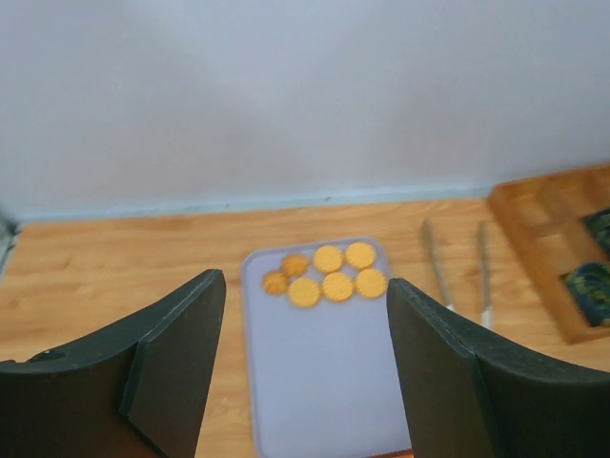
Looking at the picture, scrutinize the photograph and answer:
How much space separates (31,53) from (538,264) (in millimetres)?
721

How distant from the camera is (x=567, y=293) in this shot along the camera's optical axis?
1.821ft

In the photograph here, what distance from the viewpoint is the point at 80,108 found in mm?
542

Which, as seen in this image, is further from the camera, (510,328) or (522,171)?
(522,171)

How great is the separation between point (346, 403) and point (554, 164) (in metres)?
0.530

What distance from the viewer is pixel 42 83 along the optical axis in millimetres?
510

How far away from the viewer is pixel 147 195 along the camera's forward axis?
2.251ft

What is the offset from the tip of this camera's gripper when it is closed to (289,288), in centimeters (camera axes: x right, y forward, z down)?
(-2.2, 46.2, 6.8)

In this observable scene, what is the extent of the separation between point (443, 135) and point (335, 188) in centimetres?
19.3

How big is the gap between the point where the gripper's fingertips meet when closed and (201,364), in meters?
0.045

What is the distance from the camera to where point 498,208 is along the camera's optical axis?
2.221 ft

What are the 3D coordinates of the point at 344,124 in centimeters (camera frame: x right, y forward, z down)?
(5.7, 59.6, -15.1)

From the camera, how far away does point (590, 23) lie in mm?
497

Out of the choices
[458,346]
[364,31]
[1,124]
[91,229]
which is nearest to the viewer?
[458,346]

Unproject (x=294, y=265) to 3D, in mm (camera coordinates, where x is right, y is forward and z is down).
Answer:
(-15, 633, 56)

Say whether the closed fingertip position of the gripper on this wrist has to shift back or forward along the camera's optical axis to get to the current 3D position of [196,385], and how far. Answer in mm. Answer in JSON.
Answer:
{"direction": "back", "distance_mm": 32}

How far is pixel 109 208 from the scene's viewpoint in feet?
2.307

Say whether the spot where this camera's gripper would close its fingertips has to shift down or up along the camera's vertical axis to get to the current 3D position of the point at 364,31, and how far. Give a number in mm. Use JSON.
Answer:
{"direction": "up", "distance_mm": 253}

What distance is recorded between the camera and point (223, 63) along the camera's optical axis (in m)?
0.507

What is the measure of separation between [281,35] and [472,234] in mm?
426

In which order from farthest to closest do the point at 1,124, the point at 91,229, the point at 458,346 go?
the point at 91,229 → the point at 1,124 → the point at 458,346

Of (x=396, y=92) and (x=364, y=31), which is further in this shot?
(x=396, y=92)

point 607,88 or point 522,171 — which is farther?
point 522,171

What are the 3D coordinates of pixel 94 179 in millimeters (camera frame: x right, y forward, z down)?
(-332, 647, -77)

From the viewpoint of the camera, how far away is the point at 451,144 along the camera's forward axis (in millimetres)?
645

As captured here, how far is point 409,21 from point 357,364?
17.02 inches

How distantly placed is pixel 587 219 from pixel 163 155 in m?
0.651
